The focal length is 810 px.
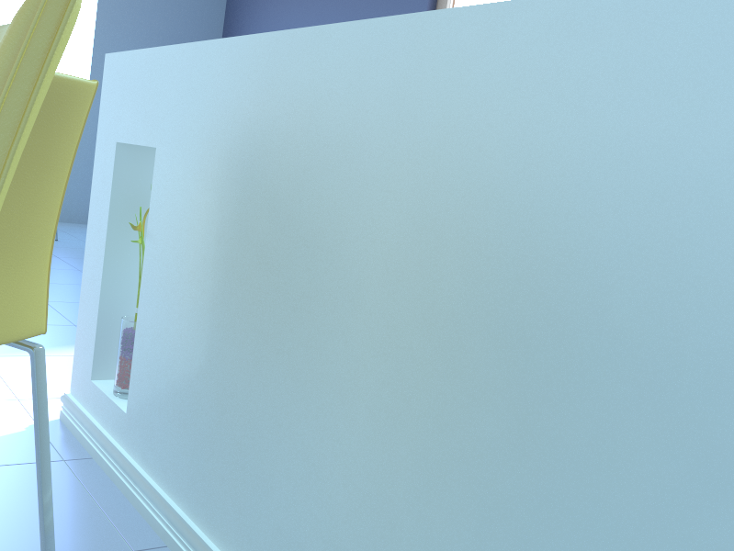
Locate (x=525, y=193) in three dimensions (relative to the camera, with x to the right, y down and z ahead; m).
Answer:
(0.14, -0.07, 0.73)

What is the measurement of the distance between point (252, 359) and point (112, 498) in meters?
0.51

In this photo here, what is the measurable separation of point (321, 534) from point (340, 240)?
350 mm

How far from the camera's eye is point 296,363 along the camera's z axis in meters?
1.03

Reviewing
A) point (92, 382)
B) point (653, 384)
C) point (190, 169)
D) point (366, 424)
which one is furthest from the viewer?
point (92, 382)

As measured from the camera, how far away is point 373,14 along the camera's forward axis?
4687 mm

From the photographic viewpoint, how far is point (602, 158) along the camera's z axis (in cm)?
67

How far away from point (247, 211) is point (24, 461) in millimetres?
756

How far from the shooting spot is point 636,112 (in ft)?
2.11

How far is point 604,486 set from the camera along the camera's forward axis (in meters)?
0.65

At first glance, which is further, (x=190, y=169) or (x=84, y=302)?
(x=84, y=302)

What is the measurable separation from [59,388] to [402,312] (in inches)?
55.6

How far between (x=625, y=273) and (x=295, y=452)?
0.52 meters

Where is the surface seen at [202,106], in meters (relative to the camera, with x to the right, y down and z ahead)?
(-0.26, -0.27, 1.29)

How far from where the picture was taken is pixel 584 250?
2.22 ft

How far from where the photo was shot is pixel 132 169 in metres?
1.64

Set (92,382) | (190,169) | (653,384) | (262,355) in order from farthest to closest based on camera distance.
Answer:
1. (92,382)
2. (190,169)
3. (262,355)
4. (653,384)

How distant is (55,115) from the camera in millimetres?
1031

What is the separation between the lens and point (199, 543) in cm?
120

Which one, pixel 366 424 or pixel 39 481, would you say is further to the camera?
pixel 39 481

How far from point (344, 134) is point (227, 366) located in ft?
1.34

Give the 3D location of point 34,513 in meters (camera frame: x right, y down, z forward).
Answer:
(-0.55, 0.39, 1.33)
